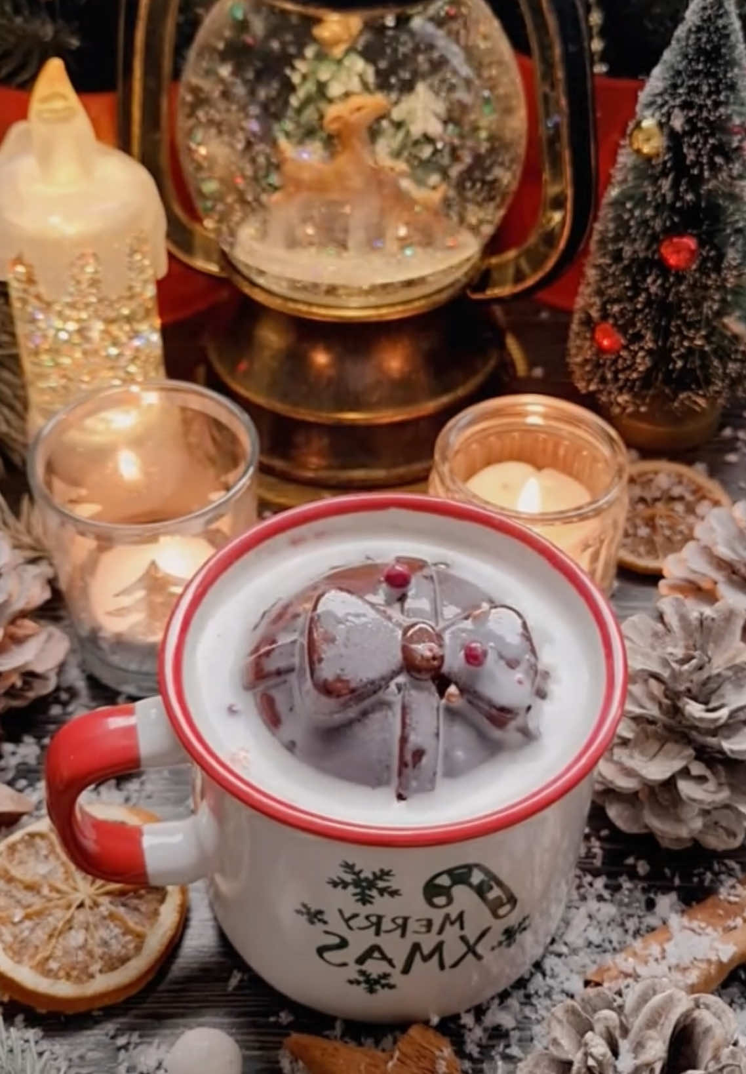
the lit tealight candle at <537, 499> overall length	0.035m
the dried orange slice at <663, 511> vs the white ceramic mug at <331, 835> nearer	the white ceramic mug
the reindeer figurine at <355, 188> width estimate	0.053m
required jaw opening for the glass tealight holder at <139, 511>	0.059m
